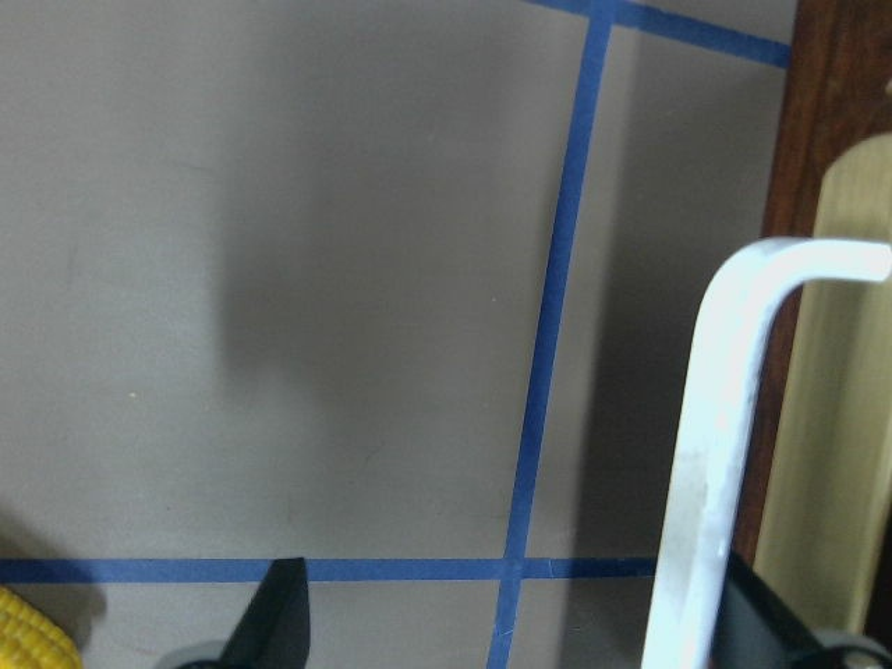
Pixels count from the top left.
1. Which sits closer to the frame's left border: the white metal handle seen at column 744, row 296 or the corn seen at column 32, row 641?
The corn.
2. Scanning the photo from the right edge inward, does the white metal handle seen at column 744, row 296 show up earlier than the corn seen at column 32, row 641?
Yes.
3. In a NumPy image array indexed as img[row, col] with row 0 at the top, is the row index of the corn seen at column 32, row 641 larger than that of the white metal handle seen at column 744, row 296?
Yes.
4. Applying a synthetic depth-of-field filter focused right near the lens, which would lose more detail, the corn seen at column 32, row 641 or the white metal handle seen at column 744, row 296?
The corn.
5. Suppose a laser rangefinder on the camera measures both. Which reflection returns sooner, the white metal handle seen at column 744, row 296 or the corn seen at column 32, row 641?
The white metal handle.
